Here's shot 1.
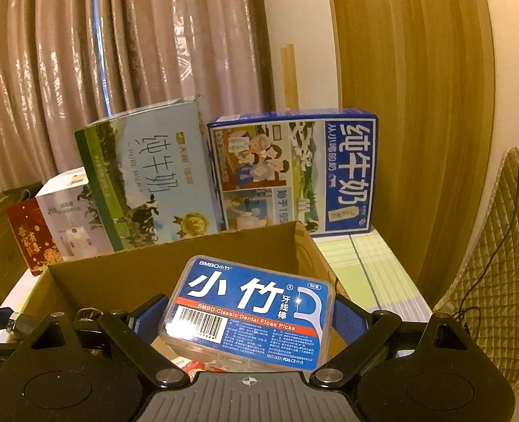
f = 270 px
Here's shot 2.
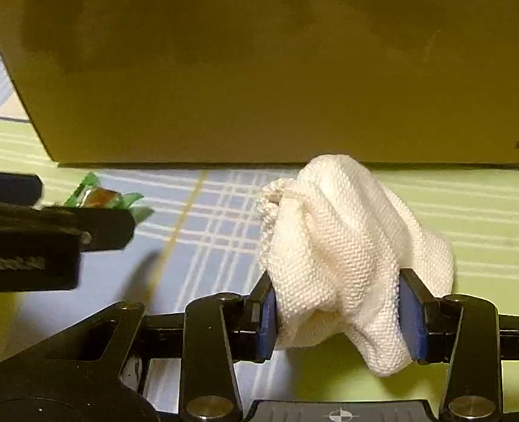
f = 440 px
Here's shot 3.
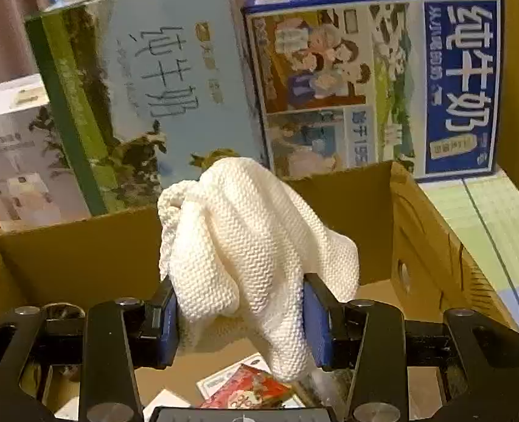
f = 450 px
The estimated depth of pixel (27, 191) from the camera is 19 in.
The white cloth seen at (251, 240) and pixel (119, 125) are 14 in apart.
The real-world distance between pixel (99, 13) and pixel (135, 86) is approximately 3 in.
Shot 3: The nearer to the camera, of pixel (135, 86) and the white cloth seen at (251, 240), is the white cloth seen at (251, 240).
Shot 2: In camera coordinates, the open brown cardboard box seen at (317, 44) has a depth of 7 in.
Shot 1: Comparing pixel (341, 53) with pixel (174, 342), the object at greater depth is pixel (341, 53).
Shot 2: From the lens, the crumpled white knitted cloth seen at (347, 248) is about 5 in away.
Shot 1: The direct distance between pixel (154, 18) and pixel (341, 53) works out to 42 in.
